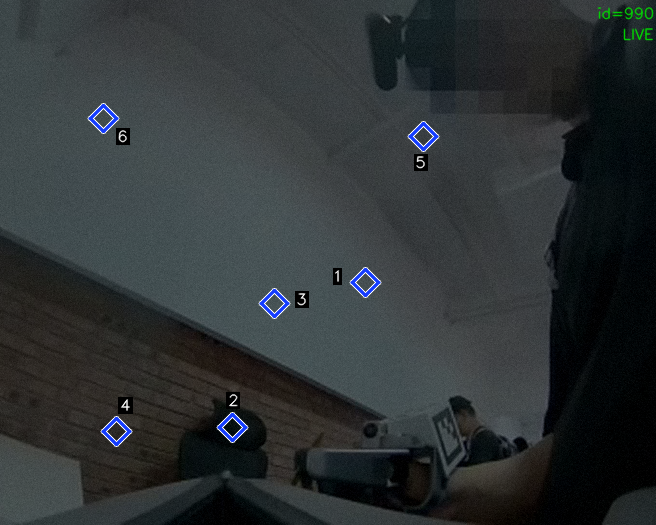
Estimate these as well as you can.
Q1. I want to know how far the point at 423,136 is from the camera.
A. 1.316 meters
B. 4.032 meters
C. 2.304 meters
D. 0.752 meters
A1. C

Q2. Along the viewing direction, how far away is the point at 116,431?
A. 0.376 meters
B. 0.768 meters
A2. B

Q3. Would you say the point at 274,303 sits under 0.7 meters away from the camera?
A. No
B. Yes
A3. A

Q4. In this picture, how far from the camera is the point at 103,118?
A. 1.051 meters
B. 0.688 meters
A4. A

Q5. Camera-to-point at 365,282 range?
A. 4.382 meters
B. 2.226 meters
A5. B

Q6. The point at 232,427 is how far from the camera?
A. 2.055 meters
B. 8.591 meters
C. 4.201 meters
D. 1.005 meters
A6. D

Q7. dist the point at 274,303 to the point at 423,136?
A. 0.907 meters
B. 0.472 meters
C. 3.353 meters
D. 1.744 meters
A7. D

